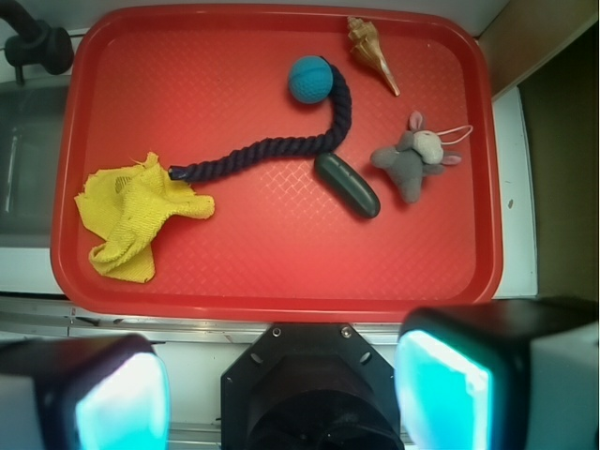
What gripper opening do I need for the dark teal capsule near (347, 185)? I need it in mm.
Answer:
24 millimeters
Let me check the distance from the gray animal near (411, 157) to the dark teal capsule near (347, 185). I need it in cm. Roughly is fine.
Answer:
~6 centimeters
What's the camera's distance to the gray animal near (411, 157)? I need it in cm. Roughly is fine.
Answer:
I'd say 26 centimeters.
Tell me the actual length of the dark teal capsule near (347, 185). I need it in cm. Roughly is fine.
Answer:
Approximately 7 centimeters.
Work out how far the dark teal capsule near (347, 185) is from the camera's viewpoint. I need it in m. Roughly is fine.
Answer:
Estimated at 0.27 meters.
